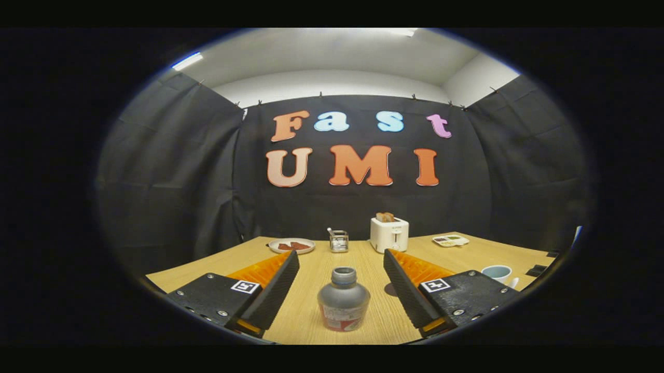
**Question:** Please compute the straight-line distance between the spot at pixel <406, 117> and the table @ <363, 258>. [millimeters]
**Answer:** about 945 mm

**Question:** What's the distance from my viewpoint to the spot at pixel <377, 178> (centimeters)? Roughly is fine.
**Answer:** about 92 cm

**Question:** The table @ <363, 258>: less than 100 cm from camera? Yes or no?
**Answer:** yes

